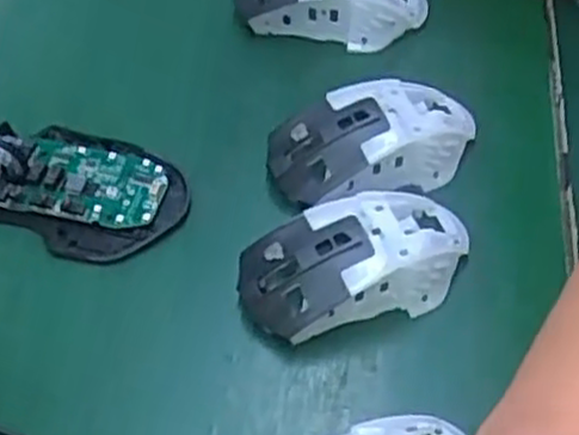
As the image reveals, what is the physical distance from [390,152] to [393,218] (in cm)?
4.2

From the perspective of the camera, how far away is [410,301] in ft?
1.377

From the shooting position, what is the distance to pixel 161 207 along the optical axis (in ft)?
1.496

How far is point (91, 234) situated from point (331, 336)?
13.6cm

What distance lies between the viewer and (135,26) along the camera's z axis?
1.857 ft

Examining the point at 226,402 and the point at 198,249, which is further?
the point at 198,249

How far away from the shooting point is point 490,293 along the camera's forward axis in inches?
16.98

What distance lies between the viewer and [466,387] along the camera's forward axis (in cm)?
40.2

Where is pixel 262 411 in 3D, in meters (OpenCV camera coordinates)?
(-0.012, 0.089, 0.394)

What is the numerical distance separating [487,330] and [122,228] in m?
0.193

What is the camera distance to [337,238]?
1.330 ft

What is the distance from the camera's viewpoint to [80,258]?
447 millimetres

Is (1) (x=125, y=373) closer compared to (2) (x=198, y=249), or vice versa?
(1) (x=125, y=373)

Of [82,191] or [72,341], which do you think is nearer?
[72,341]

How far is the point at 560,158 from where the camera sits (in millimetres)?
476

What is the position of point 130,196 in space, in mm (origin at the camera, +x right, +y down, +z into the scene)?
(-82, -11, 459)

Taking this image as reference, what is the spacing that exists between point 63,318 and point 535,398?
231 millimetres

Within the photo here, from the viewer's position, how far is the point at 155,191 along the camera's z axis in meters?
0.458

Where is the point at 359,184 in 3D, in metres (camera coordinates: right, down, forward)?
(0.037, -0.017, 0.446)

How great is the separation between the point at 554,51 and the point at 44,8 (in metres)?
0.336

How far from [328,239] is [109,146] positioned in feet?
0.487
